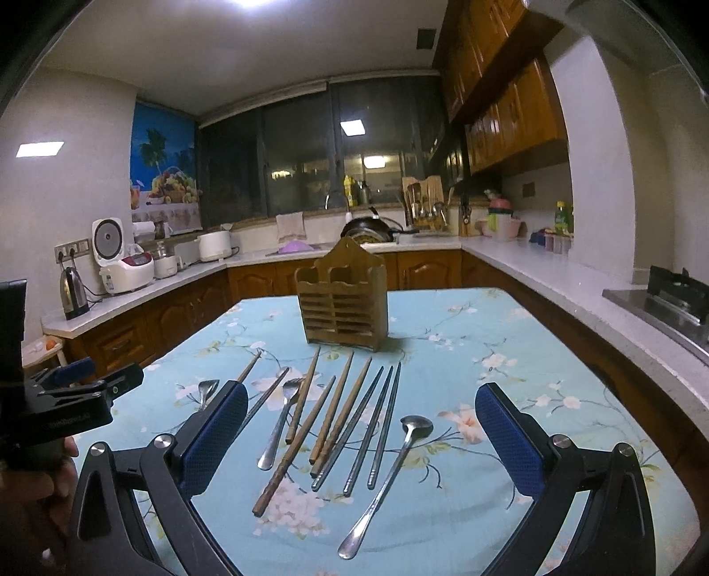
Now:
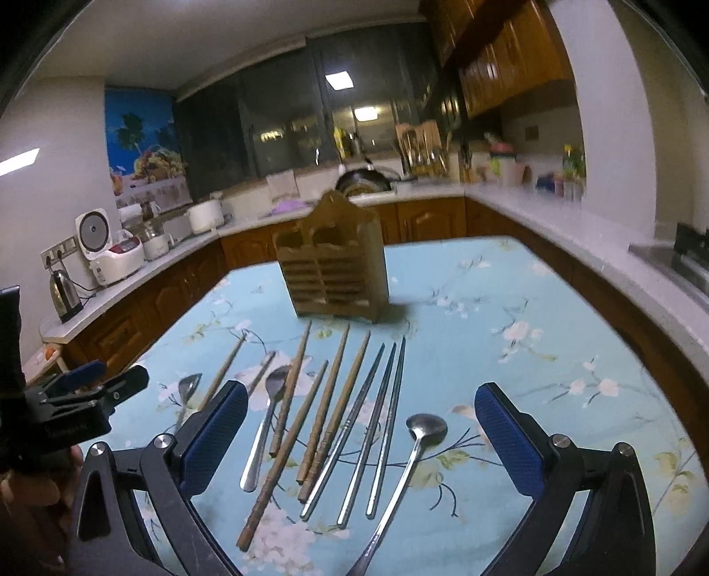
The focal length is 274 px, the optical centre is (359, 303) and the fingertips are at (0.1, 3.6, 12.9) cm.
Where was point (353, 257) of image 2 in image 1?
[363, 295]
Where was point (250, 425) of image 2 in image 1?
[267, 420]
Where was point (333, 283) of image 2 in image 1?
[343, 316]
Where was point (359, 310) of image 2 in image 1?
[363, 340]
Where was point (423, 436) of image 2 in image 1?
[413, 430]
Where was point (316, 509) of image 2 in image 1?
[325, 482]
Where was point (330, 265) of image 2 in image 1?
[342, 300]
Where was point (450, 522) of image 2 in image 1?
[436, 492]
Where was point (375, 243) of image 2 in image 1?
[381, 284]
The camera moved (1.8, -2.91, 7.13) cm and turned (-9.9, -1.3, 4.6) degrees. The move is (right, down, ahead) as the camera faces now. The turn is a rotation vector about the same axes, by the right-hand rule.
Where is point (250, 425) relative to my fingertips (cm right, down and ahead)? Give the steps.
Match in image 1: (267, 420)
Lens distortion: large, but it has little effect on this depth
Corrected for the turn = (267, 420) rotated by (9.9, 1.3, -4.6) degrees = (286, 373)
Parallax in y = 373 - 425 = -52 px
Pixels from centre = 373 - 303 = 70 px
Depth = (focal length · move down - pixels from centre · move ahead) / parallax = (274 · (-2.91) - 70 · 7.13) / (-52) = (-797.34 - 499.1) / (-52) = -1296.44 / (-52) = 24.9 cm
Right of the camera ≈ -11.4 cm
Down from the camera ≈ 12.7 cm
From the fingertips = (right, down, depth) - fingertips = (-11.4, 12.7, 24.9) - (0.1, 3.6, 12.9) = (-11.5, 9.1, 12.0) cm
Would the fingertips close on that exact spot? no
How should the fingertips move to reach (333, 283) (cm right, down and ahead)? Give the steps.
Match in image 1: (343, 316)
Lens distortion: too large to triangulate
Estimated depth ≈ 37.5 cm
Right of the camera = (x - centre x) · depth / focal length = (333 - 359) · 37.5 / 274 = -3.6 cm
Down from the camera = (y - centre y) · depth / focal length = (283 - 303) · 37.5 / 274 = -2.7 cm
From the fingertips = (right, down, depth) - fingertips = (-3.6, -2.7, 37.5) - (0.1, 3.6, 12.9) = (-3.7, -6.3, 24.6) cm
Would the fingertips close on that exact spot? no
